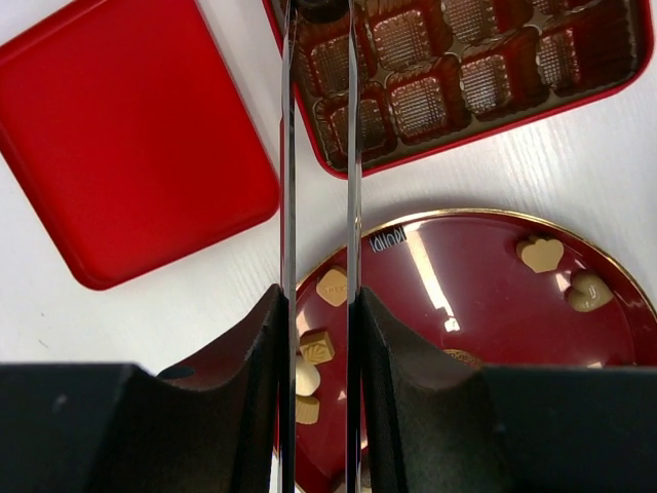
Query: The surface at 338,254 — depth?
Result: 29.0 centimetres
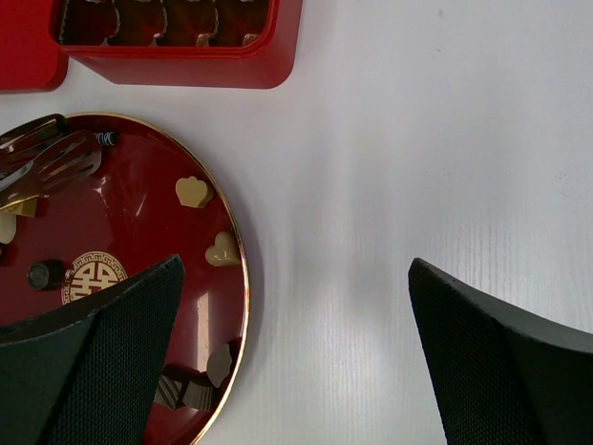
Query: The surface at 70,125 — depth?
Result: 31.7 centimetres
